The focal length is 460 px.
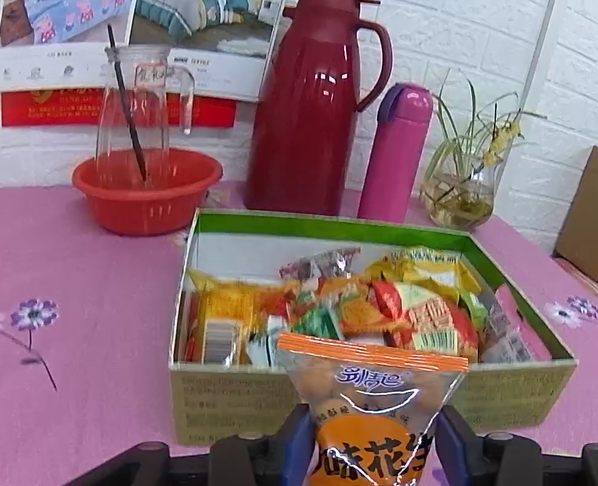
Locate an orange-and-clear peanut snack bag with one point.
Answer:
(374, 417)

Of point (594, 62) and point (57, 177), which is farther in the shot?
point (594, 62)

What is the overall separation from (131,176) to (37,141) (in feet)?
0.694

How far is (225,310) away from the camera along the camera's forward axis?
287 mm

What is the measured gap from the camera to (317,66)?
0.525m

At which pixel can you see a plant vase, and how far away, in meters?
[463,190], 0.636 meters

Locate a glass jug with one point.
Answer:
[148, 114]

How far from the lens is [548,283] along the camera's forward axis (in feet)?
1.753

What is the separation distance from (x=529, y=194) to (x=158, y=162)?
663 millimetres

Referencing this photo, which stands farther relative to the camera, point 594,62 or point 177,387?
point 594,62

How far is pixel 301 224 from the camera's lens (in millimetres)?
424

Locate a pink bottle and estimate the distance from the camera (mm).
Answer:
[395,153], 541 mm

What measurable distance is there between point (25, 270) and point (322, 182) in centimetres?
37.1

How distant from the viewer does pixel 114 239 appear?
48.8cm

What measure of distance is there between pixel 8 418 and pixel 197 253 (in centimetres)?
22.5

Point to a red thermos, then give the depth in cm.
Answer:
[316,104], 53.9 cm

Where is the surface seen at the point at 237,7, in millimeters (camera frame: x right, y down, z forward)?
(-92, -313, 545)

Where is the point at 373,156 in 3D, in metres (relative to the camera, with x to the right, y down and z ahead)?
(0.091, -0.110, 0.560)

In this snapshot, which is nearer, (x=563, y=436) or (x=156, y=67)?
(x=563, y=436)

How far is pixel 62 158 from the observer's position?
60.3cm

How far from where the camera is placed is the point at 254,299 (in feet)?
0.974

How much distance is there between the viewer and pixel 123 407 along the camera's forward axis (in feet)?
0.921
